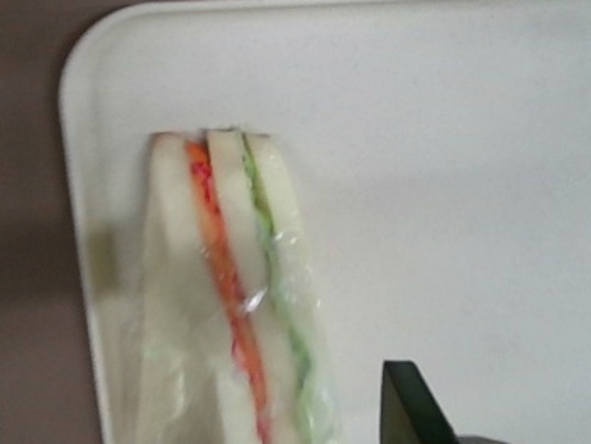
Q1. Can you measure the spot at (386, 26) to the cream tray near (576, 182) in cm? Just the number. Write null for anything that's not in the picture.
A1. 11.7

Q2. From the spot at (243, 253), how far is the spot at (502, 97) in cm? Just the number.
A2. 12.8

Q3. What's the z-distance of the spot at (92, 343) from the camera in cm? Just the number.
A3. 26.6

